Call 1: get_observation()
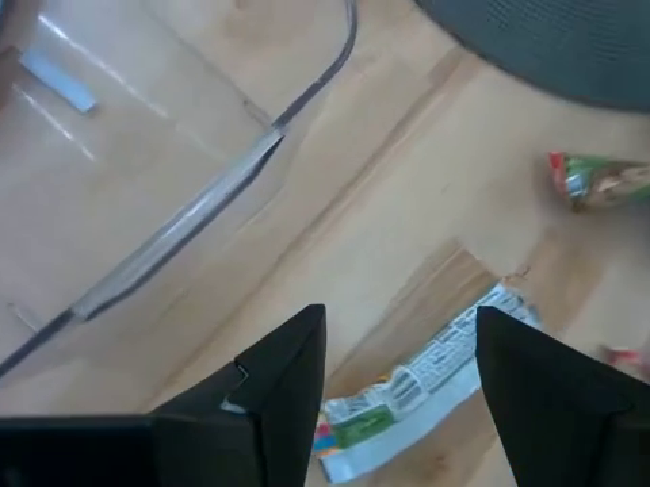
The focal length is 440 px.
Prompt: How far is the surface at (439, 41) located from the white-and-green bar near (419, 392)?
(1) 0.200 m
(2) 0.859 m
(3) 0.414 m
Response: 1

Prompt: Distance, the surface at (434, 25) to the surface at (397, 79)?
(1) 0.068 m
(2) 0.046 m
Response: 2

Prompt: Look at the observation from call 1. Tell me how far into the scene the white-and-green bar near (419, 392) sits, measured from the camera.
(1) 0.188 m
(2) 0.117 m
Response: 1

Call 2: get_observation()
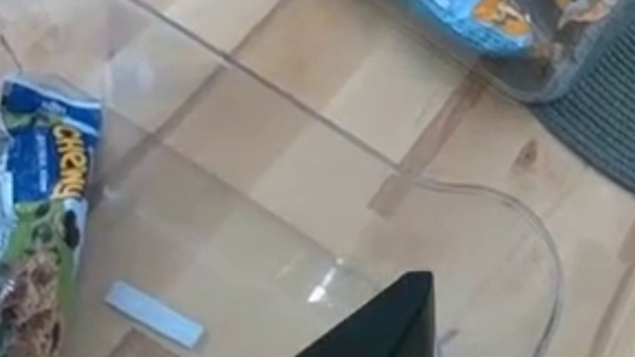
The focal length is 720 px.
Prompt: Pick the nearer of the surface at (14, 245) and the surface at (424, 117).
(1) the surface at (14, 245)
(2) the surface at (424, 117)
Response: 1

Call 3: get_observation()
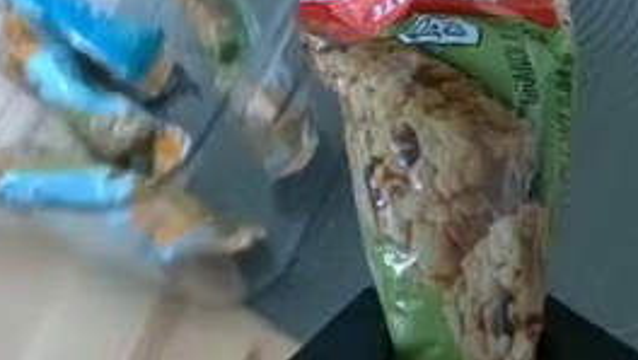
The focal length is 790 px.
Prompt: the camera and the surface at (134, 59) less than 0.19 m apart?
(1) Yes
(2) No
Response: 2

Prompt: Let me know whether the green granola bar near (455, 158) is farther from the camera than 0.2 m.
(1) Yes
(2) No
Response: 2

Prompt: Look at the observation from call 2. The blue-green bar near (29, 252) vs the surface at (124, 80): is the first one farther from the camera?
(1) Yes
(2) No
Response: 2

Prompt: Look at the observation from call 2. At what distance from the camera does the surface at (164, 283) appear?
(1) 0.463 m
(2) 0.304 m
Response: 2

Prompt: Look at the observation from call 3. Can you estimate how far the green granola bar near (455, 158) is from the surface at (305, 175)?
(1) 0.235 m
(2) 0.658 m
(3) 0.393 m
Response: 1

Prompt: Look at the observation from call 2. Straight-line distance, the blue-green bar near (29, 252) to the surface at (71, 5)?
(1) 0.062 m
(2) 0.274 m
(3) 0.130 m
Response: 3

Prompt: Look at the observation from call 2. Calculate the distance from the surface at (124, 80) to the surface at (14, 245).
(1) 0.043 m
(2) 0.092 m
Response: 2

